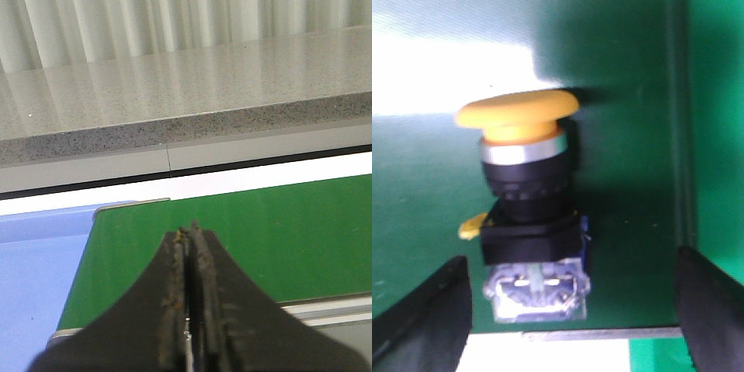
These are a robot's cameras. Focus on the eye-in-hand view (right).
Question: In order to align with the green belt near (x=742, y=116), should the arm translate left or right? Reply in plain English.
Answer: Should be right.

Question: Side of the button near (x=528, y=201) with respect to the end effector: left or right? Reply in plain English.
Answer: Pretty sure it's left.

Question: In the approach direction, what's the distance between the fingertips and the button near (x=528, y=201)? Reply in plain English.
Answer: Something like 0.7in.

Question: what depth is the green belt near (x=742, y=116) at
Reply in plain English.
Answer: It's about 8.0in away.

